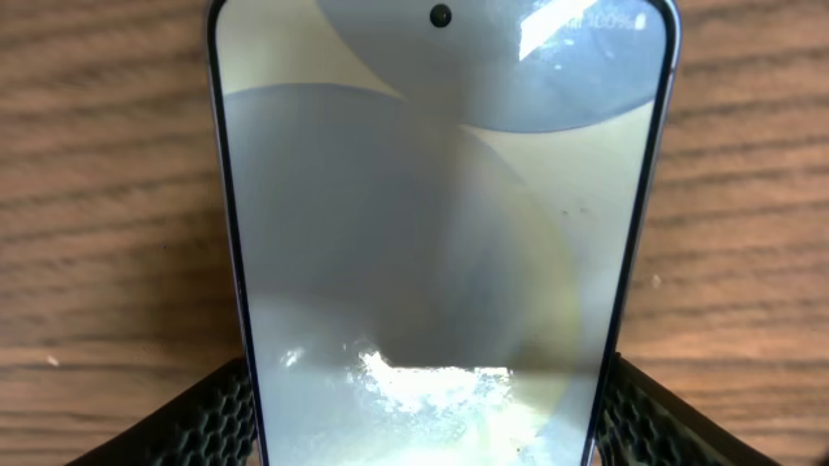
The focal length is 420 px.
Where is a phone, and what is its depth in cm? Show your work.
Pixel: (438, 128)
Edges: (229, 233), (637, 233)
Size in pixels = 637 - 229 = 408 px
True size ≈ 7.4 cm
Distance = focal length · true size / size in pixels = 420 · 7.4 / 408 = 7.6 cm
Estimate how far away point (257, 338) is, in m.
0.08
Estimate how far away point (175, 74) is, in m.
0.07
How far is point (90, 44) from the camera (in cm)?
7.3
